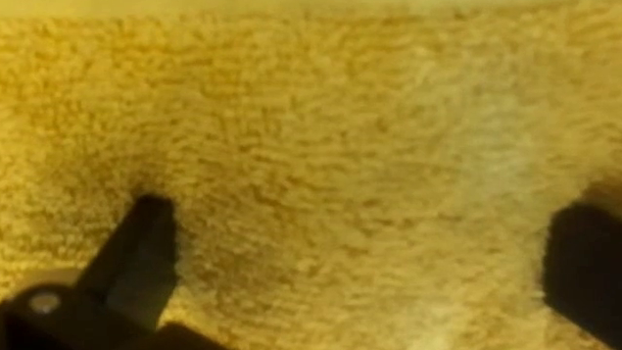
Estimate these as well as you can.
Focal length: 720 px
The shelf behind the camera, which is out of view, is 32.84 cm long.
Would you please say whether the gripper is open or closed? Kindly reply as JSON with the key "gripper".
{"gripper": "open"}
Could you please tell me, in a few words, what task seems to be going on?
Possibly handling a piece of fabric
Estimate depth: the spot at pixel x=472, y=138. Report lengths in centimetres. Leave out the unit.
13.5
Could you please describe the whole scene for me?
A blurry close-up shows a fuzzy, yellowish textile surface filling most of the view, with a smoother pale strip along the top. Two dark gripper fingers reach in from the lower left and the right edge, spread well apart. Nothing appears to be held between them.
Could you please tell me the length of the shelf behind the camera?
32.84 cm
